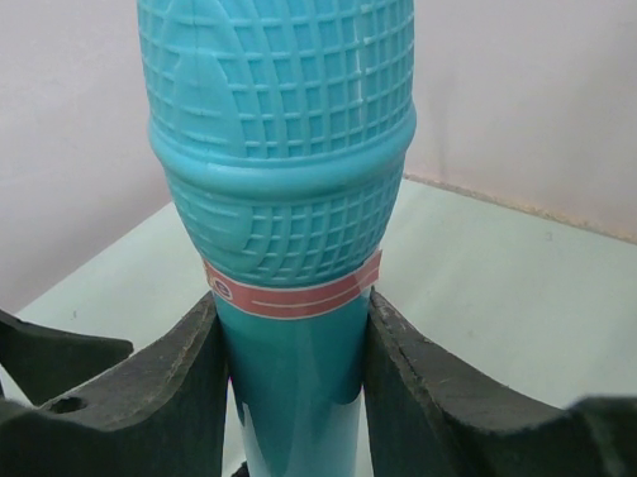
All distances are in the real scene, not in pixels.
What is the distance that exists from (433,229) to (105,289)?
438 millimetres

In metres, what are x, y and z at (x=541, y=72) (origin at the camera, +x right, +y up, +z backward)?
(0.232, 0.173, -0.575)

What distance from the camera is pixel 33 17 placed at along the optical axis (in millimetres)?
681

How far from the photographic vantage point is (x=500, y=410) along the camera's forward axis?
7.1 centimetres

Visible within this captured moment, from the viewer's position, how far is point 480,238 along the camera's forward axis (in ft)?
2.122

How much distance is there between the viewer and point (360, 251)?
3.86 inches

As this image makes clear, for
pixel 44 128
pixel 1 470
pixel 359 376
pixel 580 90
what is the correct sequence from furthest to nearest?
pixel 44 128 > pixel 580 90 > pixel 359 376 > pixel 1 470

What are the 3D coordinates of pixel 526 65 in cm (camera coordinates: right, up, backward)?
(21.8, 18.3, -58.1)

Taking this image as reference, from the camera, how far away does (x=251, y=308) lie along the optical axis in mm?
104

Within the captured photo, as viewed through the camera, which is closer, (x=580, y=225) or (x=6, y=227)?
(x=580, y=225)

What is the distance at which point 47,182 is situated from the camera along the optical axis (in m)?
0.760

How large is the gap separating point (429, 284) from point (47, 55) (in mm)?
576

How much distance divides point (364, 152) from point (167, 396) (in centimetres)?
4.6

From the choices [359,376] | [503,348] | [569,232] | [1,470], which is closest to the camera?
[1,470]

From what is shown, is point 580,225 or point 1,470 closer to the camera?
point 1,470

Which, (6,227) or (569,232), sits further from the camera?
(6,227)

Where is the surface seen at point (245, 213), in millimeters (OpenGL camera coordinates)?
(-12, 4, -85)

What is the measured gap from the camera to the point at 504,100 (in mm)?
623

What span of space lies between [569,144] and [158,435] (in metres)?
0.624

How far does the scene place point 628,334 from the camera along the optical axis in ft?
1.673

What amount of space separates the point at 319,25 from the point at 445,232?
61.9 cm

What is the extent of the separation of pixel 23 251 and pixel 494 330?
2.107 ft

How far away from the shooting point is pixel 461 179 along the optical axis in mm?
738
